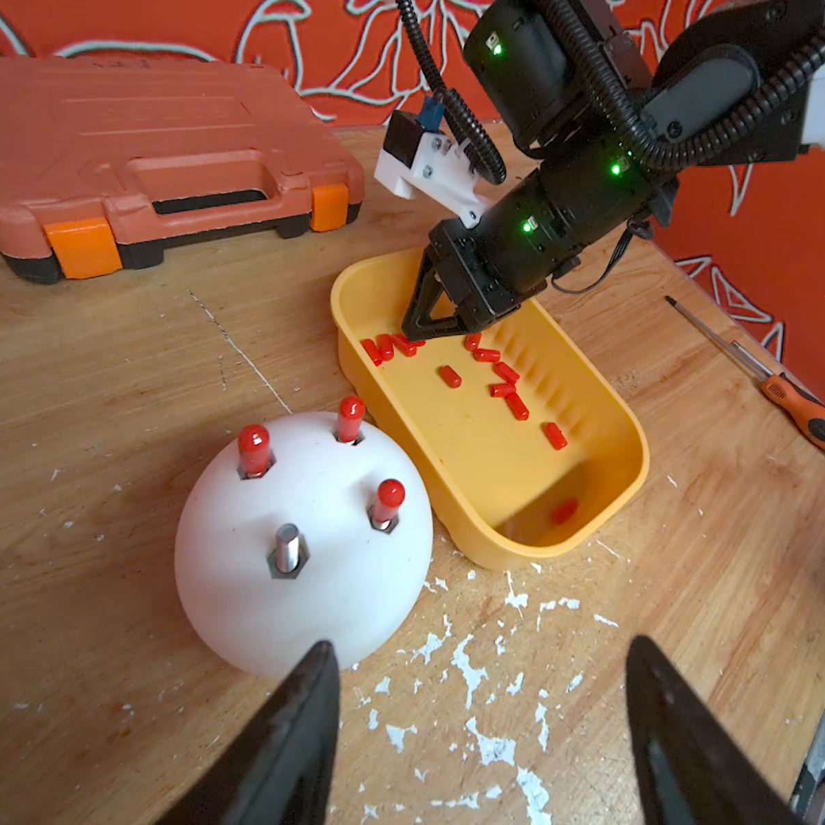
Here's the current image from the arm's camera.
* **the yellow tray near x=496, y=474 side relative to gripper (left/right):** Right
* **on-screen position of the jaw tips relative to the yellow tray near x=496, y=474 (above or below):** Below
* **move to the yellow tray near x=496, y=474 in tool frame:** Right by 1.3 centimetres, then down by 12.3 centimetres, then forward by 23.5 centimetres
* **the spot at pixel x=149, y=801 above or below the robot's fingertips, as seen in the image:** Below
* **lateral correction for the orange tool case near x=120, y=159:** Left
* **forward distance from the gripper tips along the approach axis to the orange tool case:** 31.2 centimetres
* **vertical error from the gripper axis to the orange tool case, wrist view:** Up by 8.2 centimetres
